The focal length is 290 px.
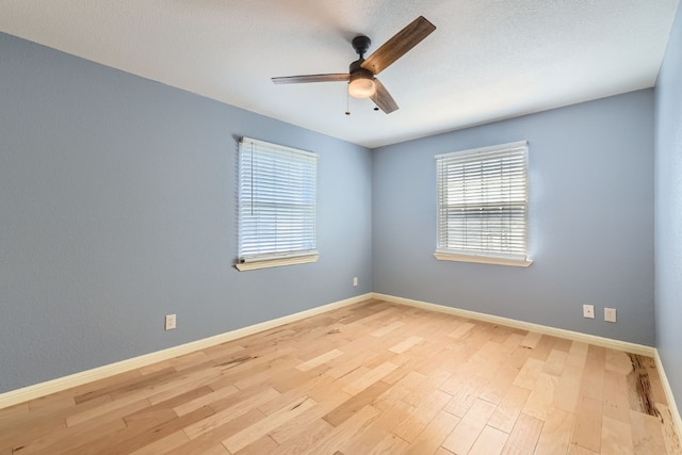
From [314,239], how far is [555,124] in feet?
9.47

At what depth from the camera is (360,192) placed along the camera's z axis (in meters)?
4.37

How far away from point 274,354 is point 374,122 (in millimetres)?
2634

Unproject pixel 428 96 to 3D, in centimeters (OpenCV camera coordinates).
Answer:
(81, -121, 269)

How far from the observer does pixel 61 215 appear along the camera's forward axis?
2020mm

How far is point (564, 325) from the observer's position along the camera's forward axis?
9.55 feet

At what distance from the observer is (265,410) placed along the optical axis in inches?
69.9

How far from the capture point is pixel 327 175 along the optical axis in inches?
152

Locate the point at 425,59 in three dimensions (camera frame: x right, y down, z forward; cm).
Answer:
(61, -121, 208)

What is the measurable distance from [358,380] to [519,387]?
112cm

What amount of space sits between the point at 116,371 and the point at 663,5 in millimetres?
4220

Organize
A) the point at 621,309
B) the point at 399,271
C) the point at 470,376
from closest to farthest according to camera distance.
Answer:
the point at 470,376, the point at 621,309, the point at 399,271

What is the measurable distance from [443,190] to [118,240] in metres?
3.45

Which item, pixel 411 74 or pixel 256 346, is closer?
pixel 411 74

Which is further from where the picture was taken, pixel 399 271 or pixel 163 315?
pixel 399 271

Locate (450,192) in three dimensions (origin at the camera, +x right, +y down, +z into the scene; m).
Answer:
(1.39, -0.45, 3.70)

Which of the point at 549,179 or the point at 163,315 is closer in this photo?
the point at 163,315

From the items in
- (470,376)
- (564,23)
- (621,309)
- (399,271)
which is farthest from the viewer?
(399,271)

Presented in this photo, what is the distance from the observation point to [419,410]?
1.77 metres

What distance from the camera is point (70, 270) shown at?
205 centimetres

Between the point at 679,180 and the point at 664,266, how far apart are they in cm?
84

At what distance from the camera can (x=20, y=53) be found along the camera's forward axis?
1.89 m

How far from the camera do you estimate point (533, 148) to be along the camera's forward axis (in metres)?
3.08
